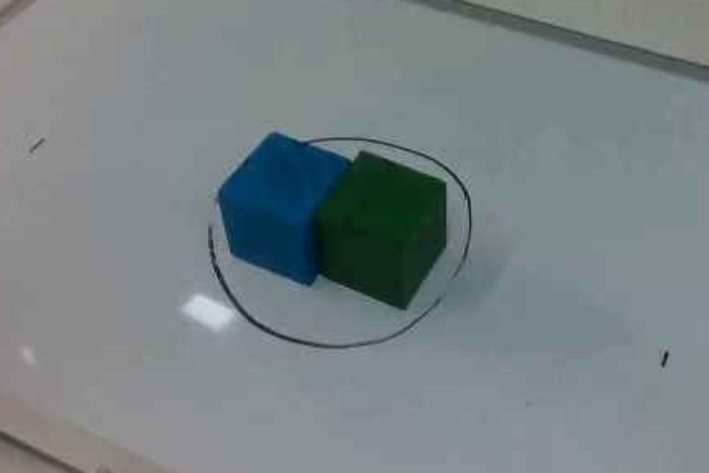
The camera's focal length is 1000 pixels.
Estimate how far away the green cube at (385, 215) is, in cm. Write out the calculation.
Real span: about 6.7 cm
Opposite edges: (355, 288), (407, 167)
Span in the image = sqrt((407 - 355)^2 + (288 - 167)^2) = 132 px
Depth = focal length * real span / span in the image = 1000 * 6.7 / 132 = 50.8 cm
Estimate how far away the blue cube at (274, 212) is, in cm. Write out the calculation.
Real span: about 6.7 cm
Opposite edges: (256, 265), (300, 142)
Span in the image = sqrt((300 - 256)^2 + (265 - 142)^2) = 131 px
Depth = focal length * real span / span in the image = 1000 * 6.7 / 131 = 51.1 cm
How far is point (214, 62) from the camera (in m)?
0.655
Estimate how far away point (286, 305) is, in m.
0.508
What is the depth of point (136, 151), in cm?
59.4
